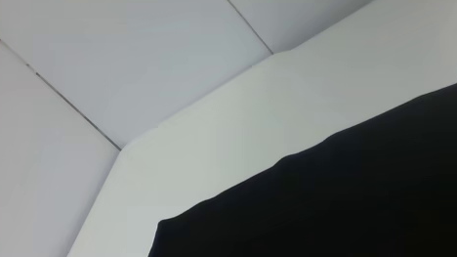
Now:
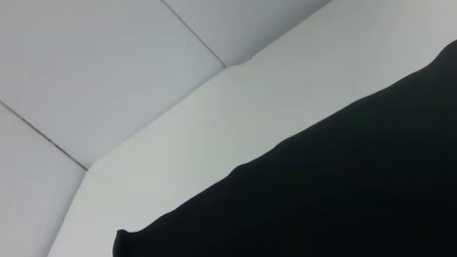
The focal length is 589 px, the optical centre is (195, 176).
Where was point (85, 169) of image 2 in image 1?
[119, 149]
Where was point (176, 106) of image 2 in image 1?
[217, 91]
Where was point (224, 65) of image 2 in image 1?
[270, 52]
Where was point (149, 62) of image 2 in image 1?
[193, 44]
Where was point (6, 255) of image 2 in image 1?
[38, 231]
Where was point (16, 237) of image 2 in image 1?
[48, 214]
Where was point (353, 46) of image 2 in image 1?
[414, 39]
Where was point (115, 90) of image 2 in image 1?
[156, 71]
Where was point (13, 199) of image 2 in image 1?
[47, 176]
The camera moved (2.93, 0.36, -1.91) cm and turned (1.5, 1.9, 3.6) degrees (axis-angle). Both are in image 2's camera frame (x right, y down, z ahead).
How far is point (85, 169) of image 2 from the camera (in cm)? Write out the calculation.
In image 1: (119, 149)
Lens distortion: small
Without the rotation = (119, 149) rotated by (-1.5, -1.9, -3.6) degrees = (98, 170)
Disparity in x = 98 - 85 = 13 px
Pixels from centre = 98 - 195 = -97 px
Depth = (focal length * move right - pixels from centre * move ahead) / disparity = (589 * 2.93 - (-97) * (-1.91)) / 13 = (1725.77 - 185.27) / 13 = 1540.5 / 13 = 118.5 cm
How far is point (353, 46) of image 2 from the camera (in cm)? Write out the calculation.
In image 1: (414, 39)
Lens distortion: small
Without the rotation = (414, 39) rotated by (-1.5, -1.9, -3.6) degrees = (382, 44)
Disparity in x = 382 - 353 = 29 px
Pixels from centre = 382 - 195 = 187 px
Depth = (focal length * move right - pixels from centre * move ahead) / disparity = (589 * 2.93 - 187 * (-1.91)) / 29 = (1725.77 - (-357.17)) / 29 = 2082.94 / 29 = 71.8 cm
